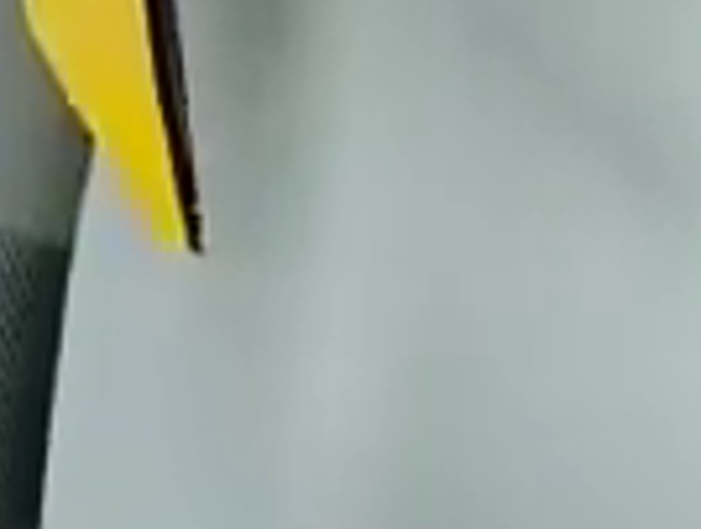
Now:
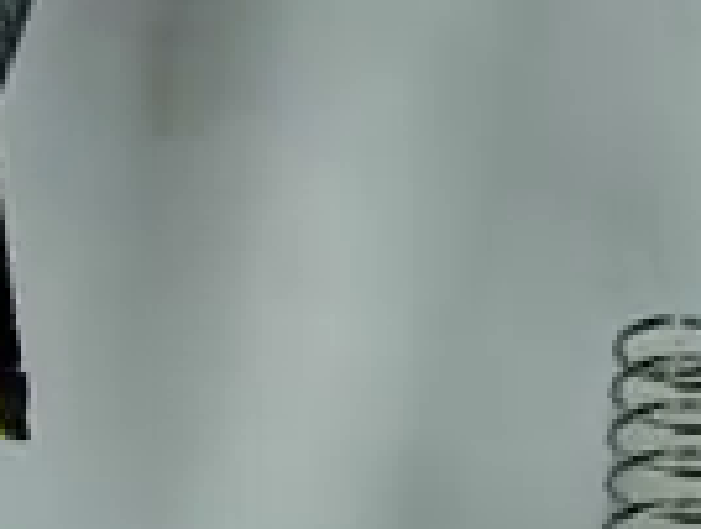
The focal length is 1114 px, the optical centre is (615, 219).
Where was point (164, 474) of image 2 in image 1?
[285, 305]
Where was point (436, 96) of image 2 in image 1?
[461, 27]
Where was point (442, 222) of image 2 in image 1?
[473, 113]
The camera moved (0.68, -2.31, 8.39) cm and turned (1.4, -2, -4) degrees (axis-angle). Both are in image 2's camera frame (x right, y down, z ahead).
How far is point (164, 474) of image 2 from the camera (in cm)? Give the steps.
In image 1: (285, 305)
Lens distortion: too large to triangulate
Depth by eye ≈ 18.3 cm
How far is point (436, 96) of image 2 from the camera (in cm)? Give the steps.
In image 1: (461, 27)
Lens distortion: small
Without the rotation = (461, 27) rotated by (-1.4, 2, 4) degrees = (514, 47)
Disparity in x = 514 - 436 = 78 px
Pixels from centre = 514 - 615 = -101 px
Depth = (focal length · move right - pixels from centre · move ahead) / disparity = (1114 · 0.68 - (-101) · 8.39) / 78 = (757.52 - (-847.39)) / 78 = 1604.91 / 78 = 20.6 cm
